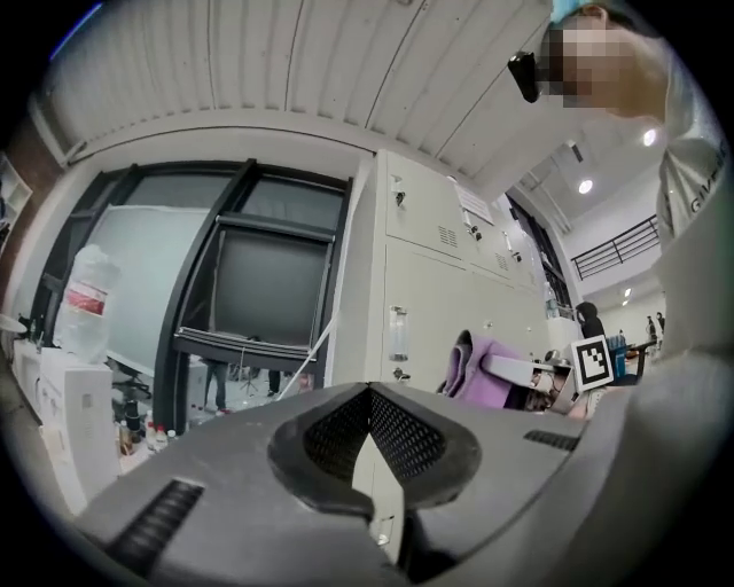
The purple cloth at 483,391 sits 0.204 metres from the camera.
Judging by eye, pixel 397,397 is 0.088 metres from the camera.
Pixel 377,189 appears at a camera distance of 0.460 metres.
The image puts pixel 460,393 at a depth of 0.220 metres.
Pixel 375,229 appears at a camera distance of 0.405 metres.
The scene depth at pixel 492,300 is 0.478 metres.
As the crow flies, pixel 377,189 to pixel 460,393 is 0.525 metres.
